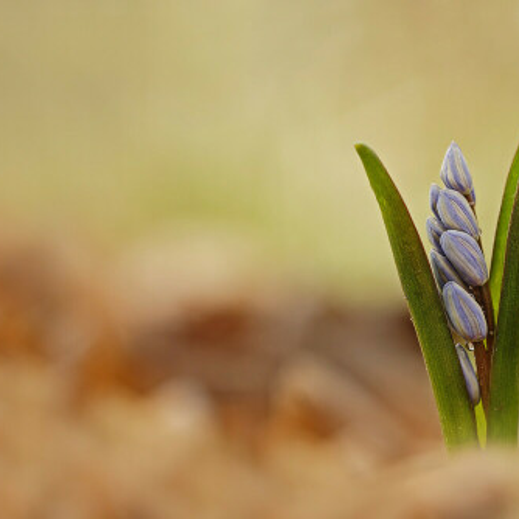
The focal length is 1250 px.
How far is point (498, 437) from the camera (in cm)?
17.7
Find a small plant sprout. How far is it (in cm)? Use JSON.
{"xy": [474, 285], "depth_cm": 17.3}
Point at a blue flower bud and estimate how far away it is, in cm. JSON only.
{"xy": [463, 313], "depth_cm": 17.1}
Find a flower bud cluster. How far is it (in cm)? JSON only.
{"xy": [457, 255], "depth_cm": 16.8}
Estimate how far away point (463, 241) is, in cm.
16.8
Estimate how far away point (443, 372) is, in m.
0.176
